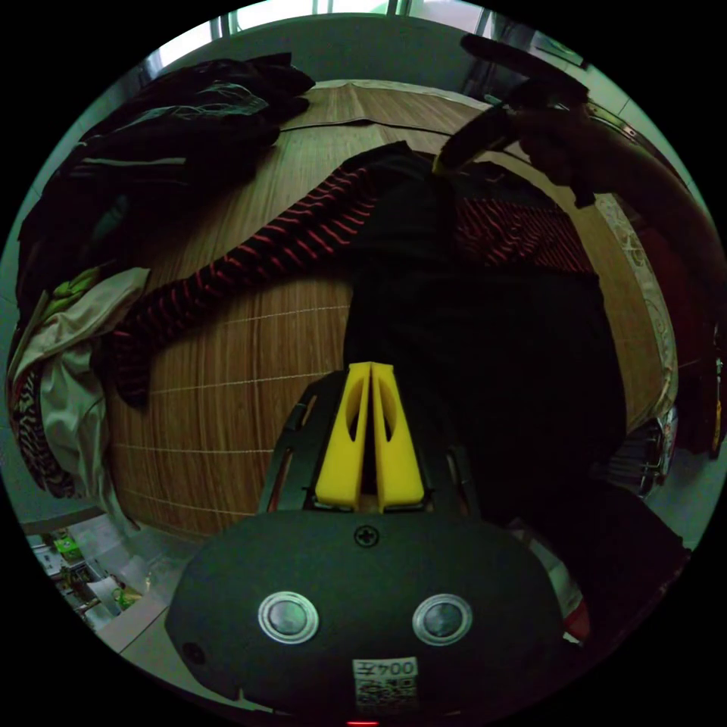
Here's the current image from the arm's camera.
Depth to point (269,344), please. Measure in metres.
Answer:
0.238 metres
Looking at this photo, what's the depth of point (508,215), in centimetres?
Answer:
29.9 centimetres
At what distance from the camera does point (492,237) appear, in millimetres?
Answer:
282 millimetres
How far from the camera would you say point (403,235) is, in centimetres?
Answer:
26.6 centimetres
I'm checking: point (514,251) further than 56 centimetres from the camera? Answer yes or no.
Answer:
No
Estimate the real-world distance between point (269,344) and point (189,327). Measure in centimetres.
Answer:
13.4 centimetres
